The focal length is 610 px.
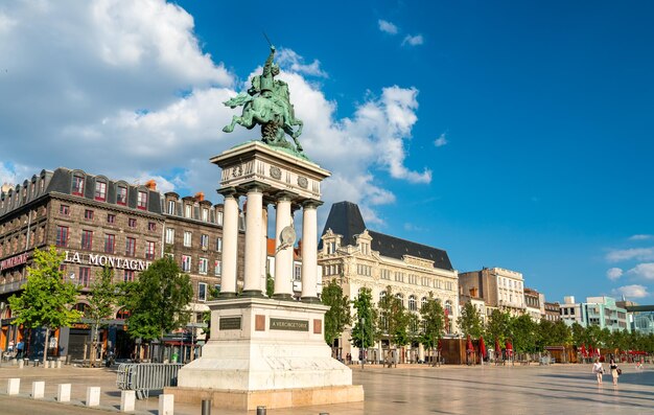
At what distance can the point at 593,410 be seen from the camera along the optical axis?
21547mm

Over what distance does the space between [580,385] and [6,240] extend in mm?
64299

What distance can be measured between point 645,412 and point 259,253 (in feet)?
48.2

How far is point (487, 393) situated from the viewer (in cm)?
2931

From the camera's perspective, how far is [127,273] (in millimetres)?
68625

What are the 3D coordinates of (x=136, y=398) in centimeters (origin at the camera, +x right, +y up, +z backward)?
(-721, -723, -2289)

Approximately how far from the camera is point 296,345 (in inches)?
904

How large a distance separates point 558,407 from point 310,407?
9373mm

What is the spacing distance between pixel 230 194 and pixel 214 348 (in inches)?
236

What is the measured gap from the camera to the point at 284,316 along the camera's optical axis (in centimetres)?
2283

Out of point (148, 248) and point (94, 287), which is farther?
point (148, 248)

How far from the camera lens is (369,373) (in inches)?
2149

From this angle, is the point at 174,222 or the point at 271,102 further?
the point at 174,222

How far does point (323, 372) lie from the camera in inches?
898

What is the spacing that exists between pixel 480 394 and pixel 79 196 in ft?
170

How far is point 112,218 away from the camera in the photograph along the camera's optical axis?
68.4 metres

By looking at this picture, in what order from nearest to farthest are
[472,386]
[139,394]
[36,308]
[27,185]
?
1. [139,394]
2. [472,386]
3. [36,308]
4. [27,185]

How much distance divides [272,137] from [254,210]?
3933mm

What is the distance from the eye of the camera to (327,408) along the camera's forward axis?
66.5 feet

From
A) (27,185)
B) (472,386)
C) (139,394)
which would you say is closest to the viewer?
(139,394)

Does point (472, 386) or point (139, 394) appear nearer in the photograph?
point (139, 394)

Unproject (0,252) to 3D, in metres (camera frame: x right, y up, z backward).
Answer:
(-39.79, -5.48, -73.75)

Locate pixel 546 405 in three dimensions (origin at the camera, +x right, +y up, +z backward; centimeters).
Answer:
(848, -762, -2334)
